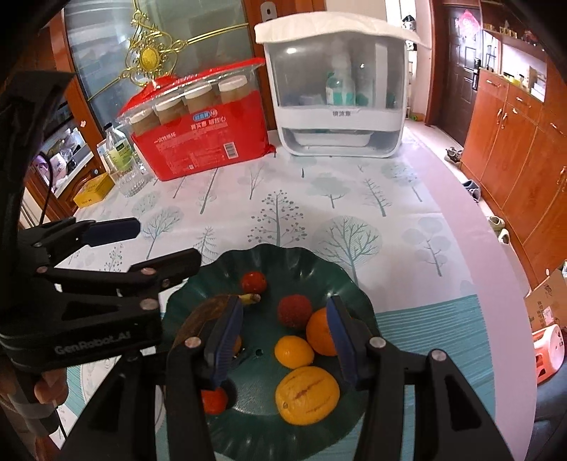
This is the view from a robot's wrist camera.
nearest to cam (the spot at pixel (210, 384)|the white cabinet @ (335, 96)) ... spot at pixel (210, 384)
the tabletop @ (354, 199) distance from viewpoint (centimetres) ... 32.8
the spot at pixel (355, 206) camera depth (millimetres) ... 318
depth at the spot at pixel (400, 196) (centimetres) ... 31.9
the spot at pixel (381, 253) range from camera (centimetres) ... 26.2
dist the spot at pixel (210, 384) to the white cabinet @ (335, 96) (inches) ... 16.4
